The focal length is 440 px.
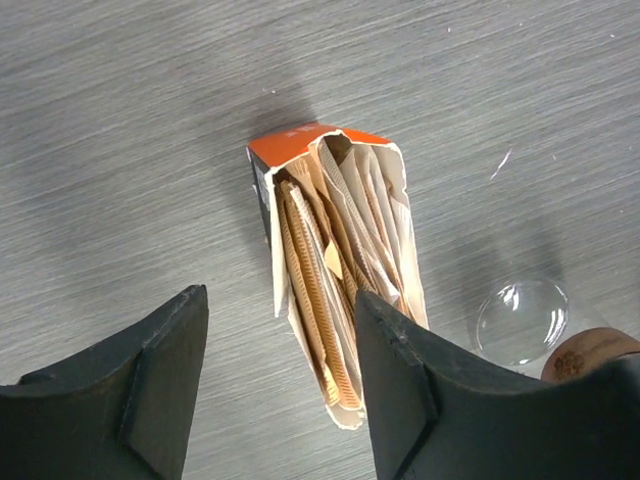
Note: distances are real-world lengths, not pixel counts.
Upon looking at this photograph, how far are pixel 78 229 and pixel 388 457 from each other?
10.88 inches

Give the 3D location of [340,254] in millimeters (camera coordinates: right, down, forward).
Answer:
(8, 6, 191)

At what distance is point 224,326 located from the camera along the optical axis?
1.106 ft

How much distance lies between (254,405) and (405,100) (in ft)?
0.872

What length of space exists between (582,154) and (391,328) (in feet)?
1.034

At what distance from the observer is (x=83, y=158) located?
0.930ft

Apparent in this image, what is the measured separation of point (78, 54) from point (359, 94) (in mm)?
184

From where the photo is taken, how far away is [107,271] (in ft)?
1.012

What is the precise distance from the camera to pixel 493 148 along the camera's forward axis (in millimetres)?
333

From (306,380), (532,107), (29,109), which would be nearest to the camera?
(29,109)

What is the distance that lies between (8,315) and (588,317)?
466 mm

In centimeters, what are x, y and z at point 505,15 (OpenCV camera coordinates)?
(12.5, -15.1, 30.6)

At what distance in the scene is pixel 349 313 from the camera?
191mm

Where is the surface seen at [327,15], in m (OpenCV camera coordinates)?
(0.004, -0.145, 0.285)

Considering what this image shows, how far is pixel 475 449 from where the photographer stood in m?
0.059

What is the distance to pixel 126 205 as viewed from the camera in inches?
11.71

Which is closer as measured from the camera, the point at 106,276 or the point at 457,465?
the point at 457,465

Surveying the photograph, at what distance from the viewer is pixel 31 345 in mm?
315

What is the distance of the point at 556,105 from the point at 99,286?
0.358m

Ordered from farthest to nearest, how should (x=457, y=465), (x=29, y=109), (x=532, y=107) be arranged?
(x=532, y=107) > (x=29, y=109) > (x=457, y=465)

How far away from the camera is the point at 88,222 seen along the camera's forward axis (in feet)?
0.971

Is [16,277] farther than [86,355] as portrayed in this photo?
Yes

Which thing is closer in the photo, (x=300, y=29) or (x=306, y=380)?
(x=300, y=29)
